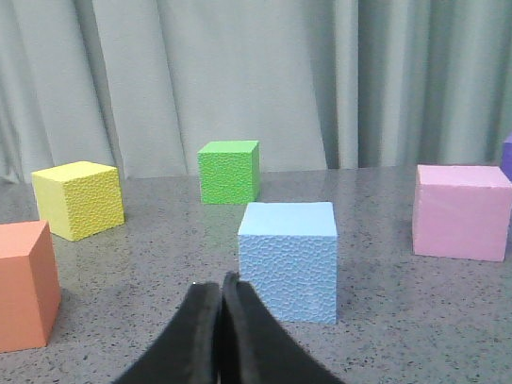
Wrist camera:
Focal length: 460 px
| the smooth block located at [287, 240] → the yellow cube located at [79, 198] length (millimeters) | 240 |
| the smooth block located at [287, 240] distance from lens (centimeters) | 27.9 |
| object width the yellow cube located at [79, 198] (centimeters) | 8.2 |
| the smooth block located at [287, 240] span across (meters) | 0.058 |
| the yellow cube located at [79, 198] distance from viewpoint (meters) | 0.441 |
